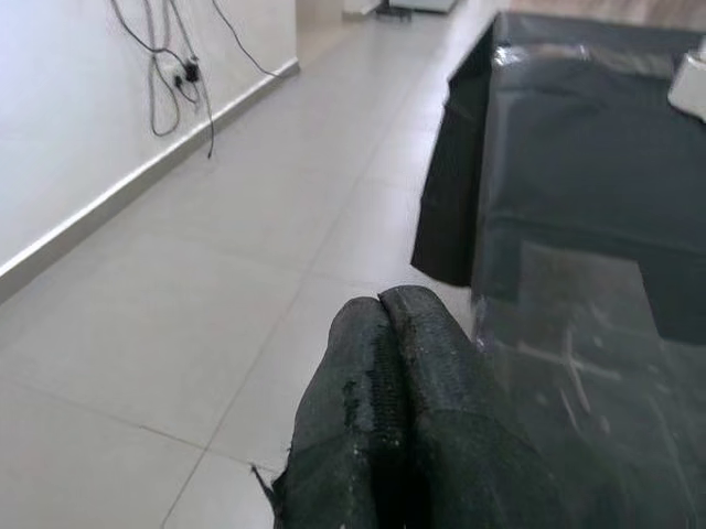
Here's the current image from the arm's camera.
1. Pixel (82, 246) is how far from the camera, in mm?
~1266 mm
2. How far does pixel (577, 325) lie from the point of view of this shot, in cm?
~23.6 cm
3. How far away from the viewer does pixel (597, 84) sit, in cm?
~47.4 cm
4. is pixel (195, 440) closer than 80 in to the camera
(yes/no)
Yes
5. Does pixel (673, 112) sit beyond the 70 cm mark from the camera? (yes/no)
No
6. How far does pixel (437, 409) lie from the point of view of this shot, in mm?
~61 mm
